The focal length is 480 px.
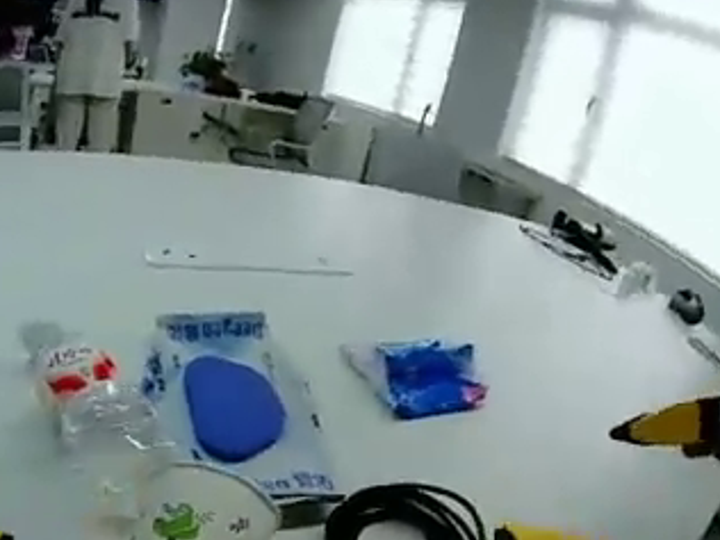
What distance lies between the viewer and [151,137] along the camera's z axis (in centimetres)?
300.8

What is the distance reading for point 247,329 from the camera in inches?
16.88

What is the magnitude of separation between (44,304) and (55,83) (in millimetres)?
2549

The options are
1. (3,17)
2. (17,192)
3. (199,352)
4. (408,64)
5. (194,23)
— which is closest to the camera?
(199,352)

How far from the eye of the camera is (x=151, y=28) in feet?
17.276

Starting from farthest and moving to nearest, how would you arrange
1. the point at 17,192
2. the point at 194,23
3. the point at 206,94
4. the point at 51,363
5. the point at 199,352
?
the point at 194,23, the point at 206,94, the point at 17,192, the point at 199,352, the point at 51,363

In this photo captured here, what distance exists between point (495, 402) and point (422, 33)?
4031 mm

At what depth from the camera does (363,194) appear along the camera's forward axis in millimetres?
1278

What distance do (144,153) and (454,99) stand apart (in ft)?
7.551

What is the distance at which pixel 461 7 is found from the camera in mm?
3468

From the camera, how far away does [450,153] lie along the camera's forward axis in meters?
2.075

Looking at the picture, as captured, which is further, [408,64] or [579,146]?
[408,64]

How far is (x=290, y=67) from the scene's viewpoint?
5528mm

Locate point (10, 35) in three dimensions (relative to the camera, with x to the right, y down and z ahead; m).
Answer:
(-1.923, -1.486, 2.024)

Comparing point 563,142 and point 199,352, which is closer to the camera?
point 199,352

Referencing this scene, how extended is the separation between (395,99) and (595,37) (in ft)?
6.685

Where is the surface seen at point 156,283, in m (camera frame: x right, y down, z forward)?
(-0.225, 0.013, 0.499)

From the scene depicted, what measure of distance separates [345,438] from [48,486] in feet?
0.742

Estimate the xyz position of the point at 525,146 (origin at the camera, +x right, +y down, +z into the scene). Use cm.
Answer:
(110.5, -81.0, 296.1)

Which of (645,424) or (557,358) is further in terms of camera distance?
(557,358)

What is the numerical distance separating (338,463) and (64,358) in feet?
0.688

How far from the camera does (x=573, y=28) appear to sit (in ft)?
8.474

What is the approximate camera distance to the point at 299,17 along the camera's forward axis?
5.380 metres
